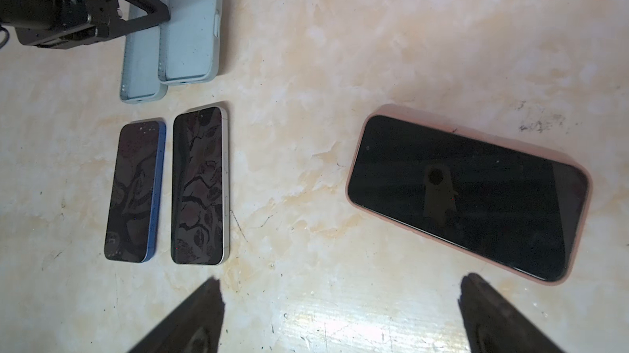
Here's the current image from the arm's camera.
If the freed phone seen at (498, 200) were pushed sideways toward the image's nearest edge, would it go left or right?
1: left 2: right
-> 2
After exchanging the two side halves of this picture, would the left half contain the freed phone?
1: no 2: yes
-> 2
